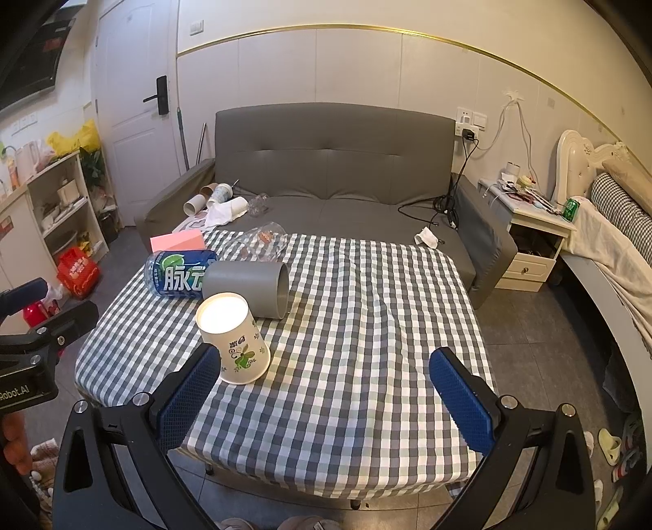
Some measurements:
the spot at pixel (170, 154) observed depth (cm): 123
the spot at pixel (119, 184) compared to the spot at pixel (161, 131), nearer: spot at pixel (161, 131)
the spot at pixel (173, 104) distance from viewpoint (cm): 102
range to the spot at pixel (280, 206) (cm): 106
